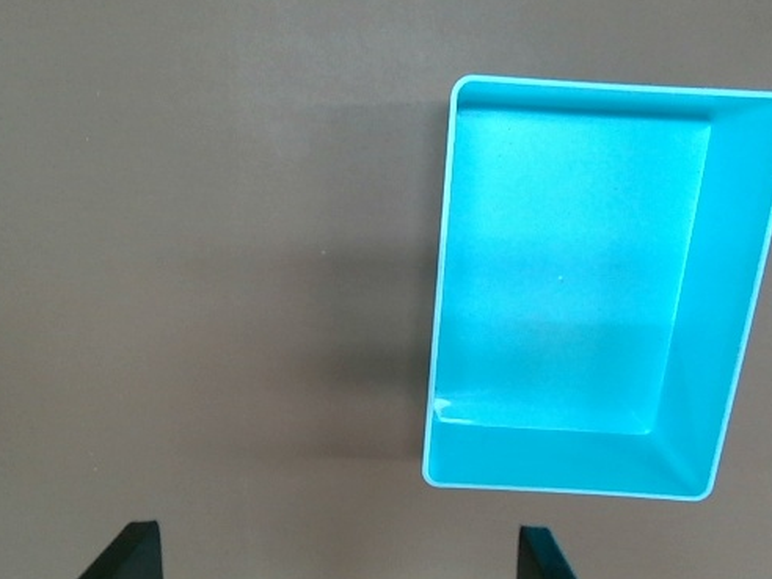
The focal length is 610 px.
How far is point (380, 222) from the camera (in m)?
0.54
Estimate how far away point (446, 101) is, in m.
0.51
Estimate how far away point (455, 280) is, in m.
0.55
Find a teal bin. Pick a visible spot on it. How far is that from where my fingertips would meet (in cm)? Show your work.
Where the fingertips would meet: at (345, 542), depth ≈ 16.4 cm
Teal bin: at (609, 209), depth ≈ 53.3 cm
Forward = object depth - fingertip depth = 53.3 - 16.4 = 36.9 cm
Right of the fingertips ≈ 20.8 cm
Down from the fingertips ≈ -15.8 cm
Straight-line distance = sqrt(forward^2 + right^2 + down^2) = sqrt(36.9^2 + 20.8^2 + (-15.8)^2) = 45.2 cm
